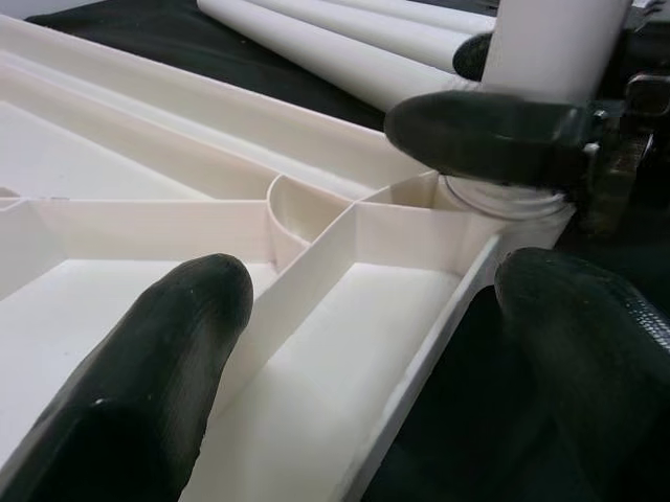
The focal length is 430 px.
What's the distance to the surface at (26, 223) from the camera position? Report lengths in cm.
Roughly 17 centimeters

What's the distance to the surface at (479, 151) from the camera position? Report lengths in cm.
Roughly 12 centimeters

What's the distance to the surface at (610, 143) from the camera position? Report lengths in cm.
Roughly 12 centimeters

What's the distance to the surface at (353, 416) from the camera position? Report lengths in cm.
Roughly 13 centimeters

What's the distance to the surface at (171, 295) from the camera position? Report lengths in cm.
Roughly 7 centimeters

